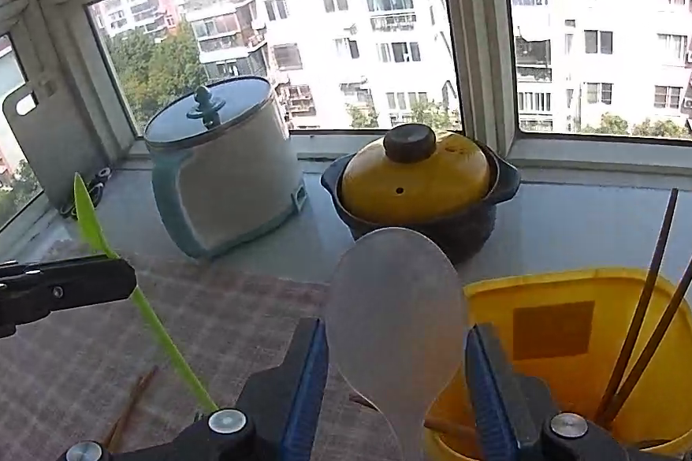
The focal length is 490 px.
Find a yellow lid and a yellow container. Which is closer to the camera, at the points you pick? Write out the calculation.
Yellow lid: pixel (411, 174), depth ≈ 44.3 cm
Yellow container: pixel (559, 324), depth ≈ 27.6 cm
Comparison: 27.6 < 44.3
Answer: yellow container
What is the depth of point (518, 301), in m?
0.27
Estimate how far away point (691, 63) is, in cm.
47.4
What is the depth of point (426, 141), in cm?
44.7
